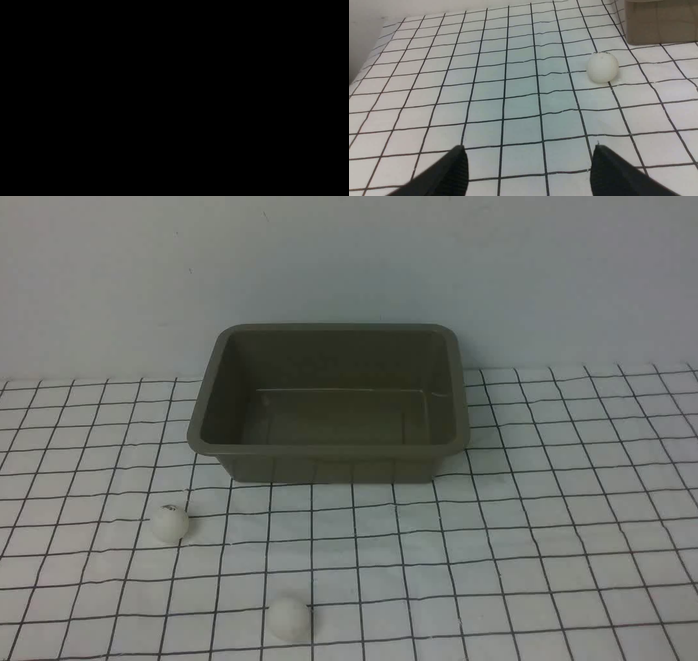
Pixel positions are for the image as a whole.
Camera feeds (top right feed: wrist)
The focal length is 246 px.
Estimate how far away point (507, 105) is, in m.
0.329
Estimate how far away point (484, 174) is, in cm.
26.1
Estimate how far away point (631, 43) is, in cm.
38.5
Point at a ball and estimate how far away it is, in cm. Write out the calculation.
Position in the image: (603, 67)
Opposite edges: (602, 52), (602, 83)
Span in the image = 83 - 52 = 31 px
Actual span: about 4.0 cm
Depth = focal length * actual span / span in the image = 246 * 4.0 / 31 = 31.7 cm
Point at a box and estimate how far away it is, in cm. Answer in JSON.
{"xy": [660, 24], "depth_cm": 34.3}
